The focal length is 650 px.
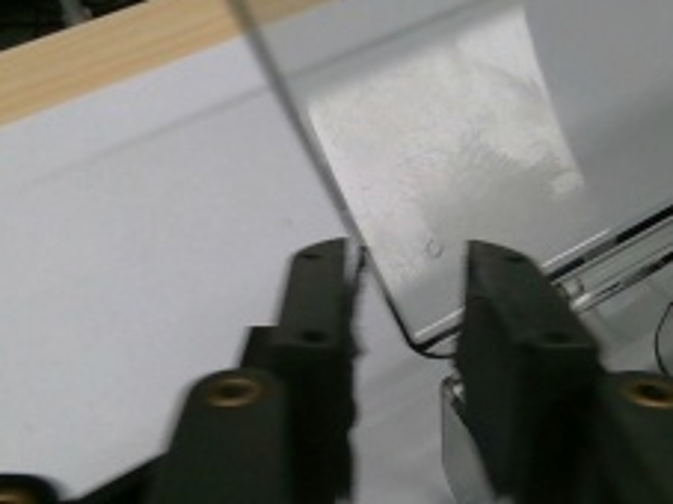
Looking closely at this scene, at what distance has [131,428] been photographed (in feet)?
0.54

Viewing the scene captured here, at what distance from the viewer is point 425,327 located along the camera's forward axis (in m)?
0.10

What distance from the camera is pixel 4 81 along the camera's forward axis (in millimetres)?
314

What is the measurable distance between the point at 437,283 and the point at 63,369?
0.12 metres

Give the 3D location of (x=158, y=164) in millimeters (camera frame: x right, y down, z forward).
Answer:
(-62, -30, 230)

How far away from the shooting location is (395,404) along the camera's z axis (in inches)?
6.25

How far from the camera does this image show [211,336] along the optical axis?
0.18 meters

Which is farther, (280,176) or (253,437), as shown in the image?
(280,176)

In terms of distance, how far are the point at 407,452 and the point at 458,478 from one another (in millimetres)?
14

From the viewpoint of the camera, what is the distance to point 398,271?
0.348 ft

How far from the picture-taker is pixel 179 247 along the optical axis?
0.20 meters

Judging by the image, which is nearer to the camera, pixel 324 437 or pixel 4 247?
pixel 324 437

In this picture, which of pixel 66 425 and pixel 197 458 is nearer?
pixel 197 458

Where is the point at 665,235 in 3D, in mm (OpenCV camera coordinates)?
(67, -3, 129)

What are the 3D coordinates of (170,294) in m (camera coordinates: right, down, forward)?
(-0.049, 0.013, 0.191)

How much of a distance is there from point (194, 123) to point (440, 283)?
0.16 metres

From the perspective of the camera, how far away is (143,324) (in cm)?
18.5

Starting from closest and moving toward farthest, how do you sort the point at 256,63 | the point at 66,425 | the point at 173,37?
the point at 66,425
the point at 256,63
the point at 173,37

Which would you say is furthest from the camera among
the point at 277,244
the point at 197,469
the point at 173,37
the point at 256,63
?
the point at 173,37

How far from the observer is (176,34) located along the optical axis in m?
0.33

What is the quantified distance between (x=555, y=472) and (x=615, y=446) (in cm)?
1.2

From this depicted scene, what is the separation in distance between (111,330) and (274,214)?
6.0 centimetres

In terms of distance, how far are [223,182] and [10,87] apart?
0.15 m
